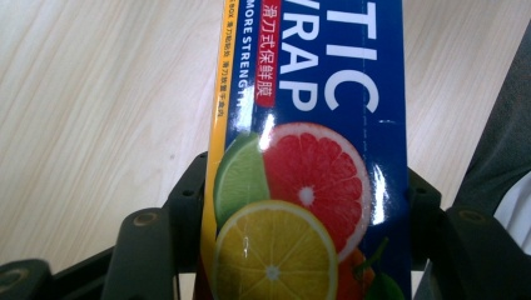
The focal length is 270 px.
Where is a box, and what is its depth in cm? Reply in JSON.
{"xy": [304, 230], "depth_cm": 7.0}
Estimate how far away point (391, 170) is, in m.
0.076
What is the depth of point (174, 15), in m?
0.212
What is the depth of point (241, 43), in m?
0.080
